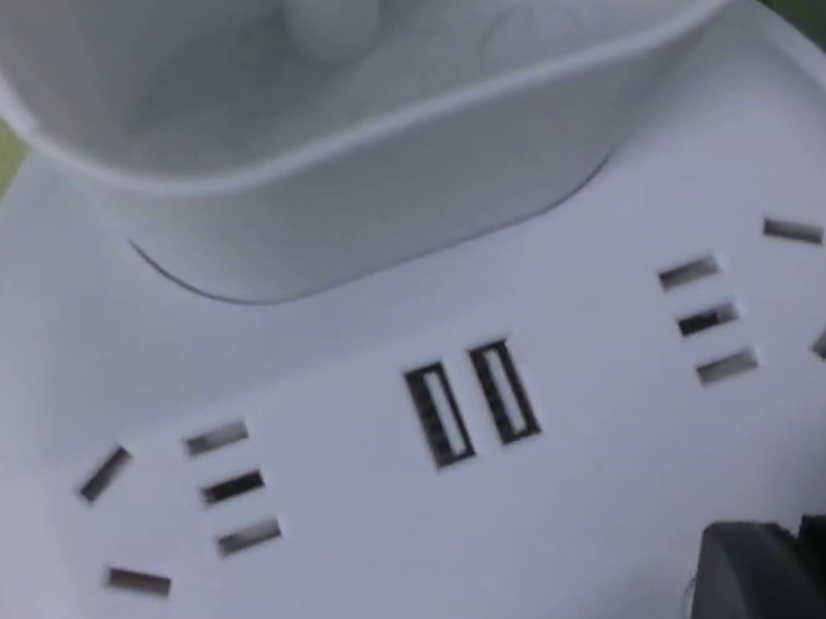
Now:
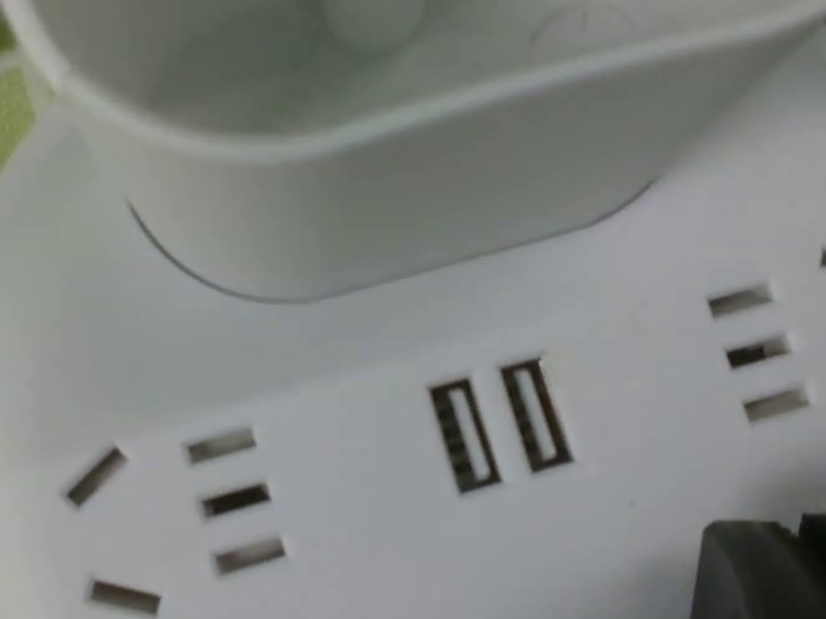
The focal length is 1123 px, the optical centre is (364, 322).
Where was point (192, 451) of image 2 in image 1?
[191, 445]
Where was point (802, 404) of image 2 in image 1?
[752, 364]
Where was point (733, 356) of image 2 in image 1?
[684, 325]
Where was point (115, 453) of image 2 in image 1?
[121, 452]
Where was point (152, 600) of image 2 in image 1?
[163, 583]
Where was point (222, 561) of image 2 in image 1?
[224, 543]
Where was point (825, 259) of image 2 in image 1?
[767, 228]
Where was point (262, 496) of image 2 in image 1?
[257, 482]
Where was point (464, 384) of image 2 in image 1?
[437, 367]
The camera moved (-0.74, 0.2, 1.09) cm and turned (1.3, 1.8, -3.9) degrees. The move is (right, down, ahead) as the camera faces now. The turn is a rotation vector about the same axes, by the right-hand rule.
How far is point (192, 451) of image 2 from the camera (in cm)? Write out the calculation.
Match in image 1: (191, 445)
Lens distortion: small
With the camera's turn undone = (191, 445) rotated by (-1.3, -1.8, 3.9) degrees = (145, 458)
Parallax in x = 145 - 192 = -47 px
Pixels from centre = 145 - 364 = -219 px
Depth = (focal length * move right - pixels from centre * move ahead) / parallax = (1123 * (-0.74) - (-219) * 1.09) / (-47) = (-831.02 - (-238.71)) / (-47) = -592.31 / (-47) = 12.6 cm
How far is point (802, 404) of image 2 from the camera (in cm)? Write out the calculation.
Match in image 1: (752, 364)
Lens distortion: small
With the camera's turn undone = (752, 364) rotated by (-1.3, -1.8, 3.9) degrees = (709, 414)
Parallax in x = 709 - 802 = -93 px
Pixels from centre = 709 - 364 = 345 px
Depth = (focal length * move right - pixels from centre * move ahead) / parallax = (1123 * (-0.74) - 345 * 1.09) / (-93) = (-831.02 - 376.05) / (-93) = -1207.07 / (-93) = 13.0 cm
